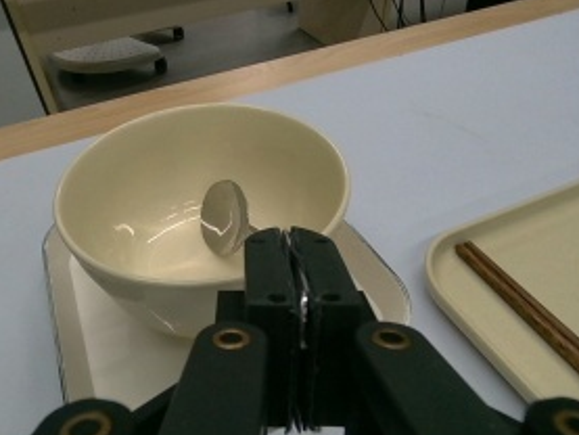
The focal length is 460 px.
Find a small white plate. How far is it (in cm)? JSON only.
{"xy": [78, 344], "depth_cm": 20.5}
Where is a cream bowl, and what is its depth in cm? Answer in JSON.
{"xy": [151, 187], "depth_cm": 23.5}
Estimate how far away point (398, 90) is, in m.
0.37
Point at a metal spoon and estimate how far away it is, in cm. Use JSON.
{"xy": [224, 216], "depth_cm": 23.8}
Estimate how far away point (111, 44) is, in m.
1.74
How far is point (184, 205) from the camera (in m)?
0.25
